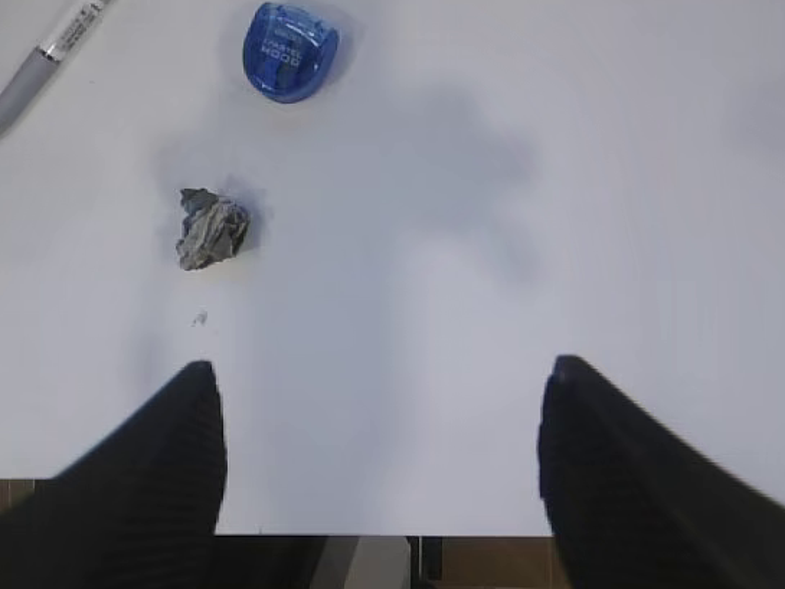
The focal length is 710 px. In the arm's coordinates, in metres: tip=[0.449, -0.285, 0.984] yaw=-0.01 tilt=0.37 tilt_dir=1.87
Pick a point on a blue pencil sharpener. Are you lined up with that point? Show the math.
Blue pencil sharpener: at (288, 49)
Going straight down, the gripper lands at: (419, 255)
Offset right in the image ~ -0.055 m
Offset up in the image ~ 0.089 m
Image right, in the arm's axes = (cos(yaw), sin(yaw)) = (cos(-0.01), sin(-0.01)) = (1.000, -0.010)
Image up, in the arm's axes = (-sin(yaw), cos(yaw)) = (0.010, 1.000)
Move = offset right * image right + offset up * image up = -0.055 * (1.000, -0.010) + 0.089 * (0.010, 1.000) = (-0.054, 0.090) m
Target = tip + move = (0.449, -0.285) + (-0.054, 0.090) = (0.395, -0.195) m
Length of the move = sqrt((-0.054)**2 + 0.090**2) = 0.105 m
Lined up (within 0.02 m)? 0.105 >= 0.02, so no
